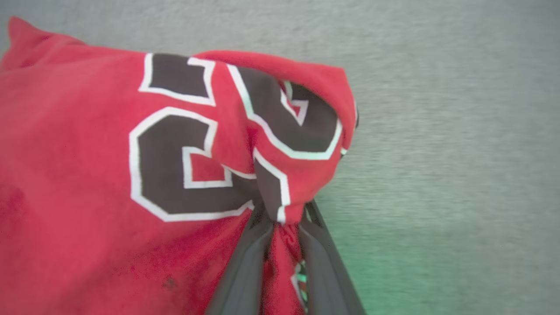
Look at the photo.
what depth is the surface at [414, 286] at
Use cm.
10.8 cm, roughly.
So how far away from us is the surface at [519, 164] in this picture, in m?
0.116 m.
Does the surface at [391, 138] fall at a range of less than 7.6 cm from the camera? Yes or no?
No
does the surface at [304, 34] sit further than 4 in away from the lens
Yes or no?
Yes
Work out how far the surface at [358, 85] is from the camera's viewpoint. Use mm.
Somewhere near 130 mm.
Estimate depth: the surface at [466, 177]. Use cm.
Estimated at 11.6 cm.
